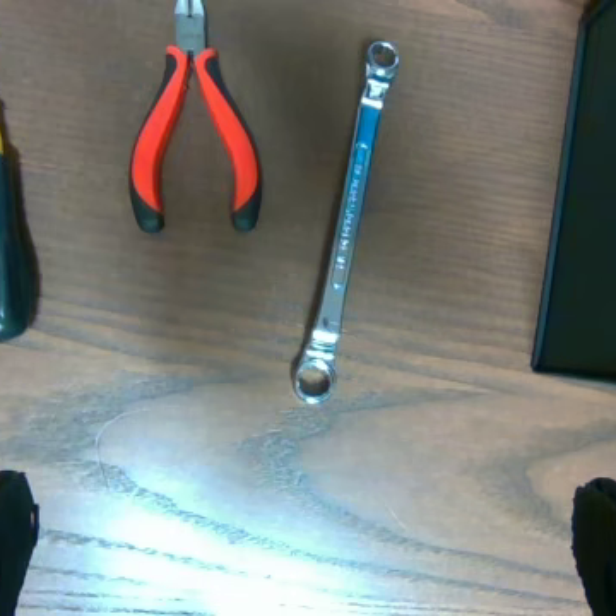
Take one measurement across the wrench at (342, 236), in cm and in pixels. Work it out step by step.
Physical span ≈ 16.8 cm
Opposite edges: (309, 403), (381, 42)
Span in the image = √((381 - 309)² + (403 - 42)²) = 368 px
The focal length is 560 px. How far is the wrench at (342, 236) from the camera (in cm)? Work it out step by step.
Distance = focal length · physical span / span in the image = 560 · 16.8 / 368 = 25.6 cm
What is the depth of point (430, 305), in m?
0.26
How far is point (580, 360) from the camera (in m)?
0.23
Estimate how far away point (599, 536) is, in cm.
8.8
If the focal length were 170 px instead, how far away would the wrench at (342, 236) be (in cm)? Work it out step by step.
Distance = focal length · physical span / span in the image = 170 · 16.8 / 368 = 7.8 cm
